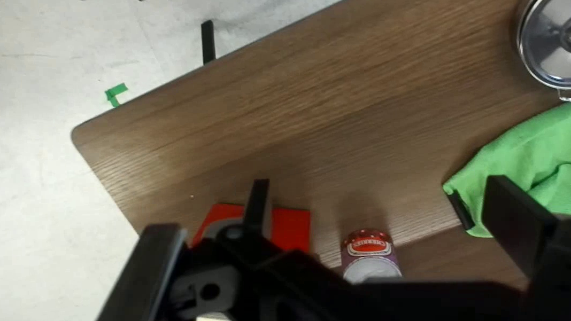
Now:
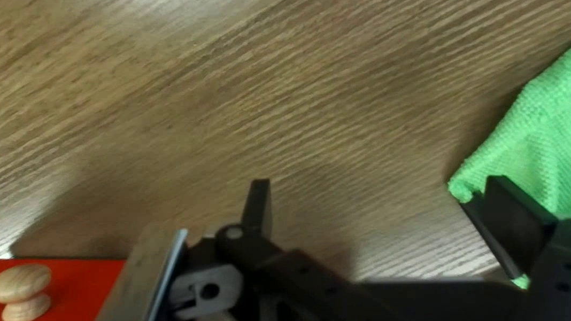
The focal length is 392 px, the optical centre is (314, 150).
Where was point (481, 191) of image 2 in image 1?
[459, 190]
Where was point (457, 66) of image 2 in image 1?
[453, 134]
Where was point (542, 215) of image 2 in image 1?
on the gripper
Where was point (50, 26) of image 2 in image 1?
[267, 97]
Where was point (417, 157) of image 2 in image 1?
[429, 172]
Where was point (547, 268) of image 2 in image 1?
on the gripper
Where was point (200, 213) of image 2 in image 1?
[320, 189]
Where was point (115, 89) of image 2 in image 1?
[291, 128]
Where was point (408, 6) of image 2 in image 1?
[435, 107]
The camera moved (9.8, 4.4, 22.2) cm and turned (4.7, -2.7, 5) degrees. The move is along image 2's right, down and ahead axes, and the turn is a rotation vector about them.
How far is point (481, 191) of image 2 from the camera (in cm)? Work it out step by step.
Match in image 1: (459, 190)
Lens distortion: small
Without the rotation = (459, 190) rotated by (-4.7, 2.7, -5) degrees = (487, 210)
Disparity in y = 210 − 191 = 19 px
Pixels from centre = 210 − 150 = 60 px
Depth = (focal length × move down − pixels from centre × move ahead) ÷ disparity = (392 × 4.4 − 60 × 22.2) ÷ 19 = (1724.8 − 1332) ÷ 19 = 392.8 ÷ 19 = 20.7 cm
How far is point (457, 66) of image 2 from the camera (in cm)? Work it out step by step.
Match in image 1: (453, 134)
Lens distortion: small
Without the rotation = (453, 134) rotated by (-4.7, 2.7, -5) degrees = (473, 153)
Disparity in y = 153 − 66 = 87 px
Pixels from centre = 153 − 150 = 3 px
Depth = (focal length × move down − pixels from centre × move ahead) ÷ disparity = (392 × 4.4 − 3 × 22.2) ÷ 87 = (1724.8 − 66.6) ÷ 87 = 1658.2 ÷ 87 = 19.1 cm
